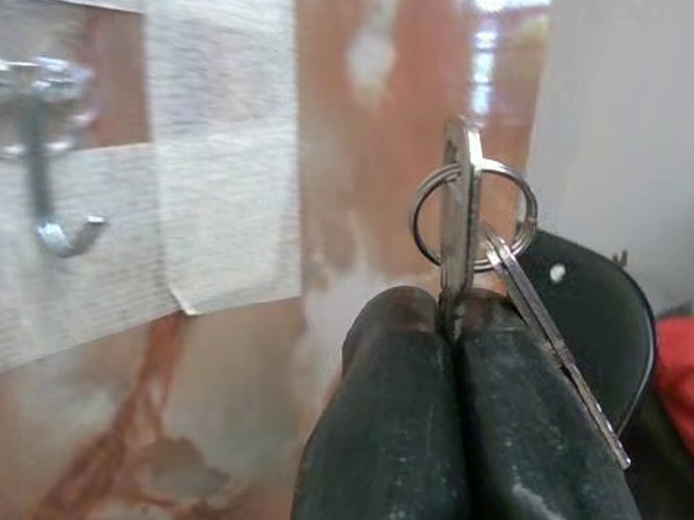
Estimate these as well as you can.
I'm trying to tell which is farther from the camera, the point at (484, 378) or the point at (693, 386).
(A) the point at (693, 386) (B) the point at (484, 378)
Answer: (A)
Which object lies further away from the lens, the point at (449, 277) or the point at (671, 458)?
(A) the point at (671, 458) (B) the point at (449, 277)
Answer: (A)
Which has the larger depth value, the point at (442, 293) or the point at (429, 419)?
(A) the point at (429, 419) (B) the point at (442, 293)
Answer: (B)
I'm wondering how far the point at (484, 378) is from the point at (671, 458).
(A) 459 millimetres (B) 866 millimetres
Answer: (B)
